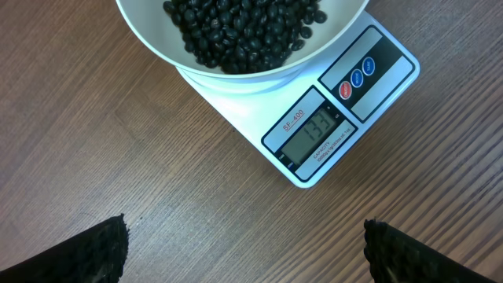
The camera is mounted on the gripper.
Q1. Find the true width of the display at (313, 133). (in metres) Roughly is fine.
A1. 0.02 metres

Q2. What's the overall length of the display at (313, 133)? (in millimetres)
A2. 51 millimetres

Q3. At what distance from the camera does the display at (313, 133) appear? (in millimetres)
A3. 223 millimetres

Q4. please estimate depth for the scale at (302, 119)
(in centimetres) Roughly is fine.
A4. 22 centimetres

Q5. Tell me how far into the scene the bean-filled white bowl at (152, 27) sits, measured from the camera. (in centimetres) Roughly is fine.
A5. 18 centimetres

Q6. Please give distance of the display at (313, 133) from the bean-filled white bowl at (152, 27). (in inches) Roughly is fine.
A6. 6 inches

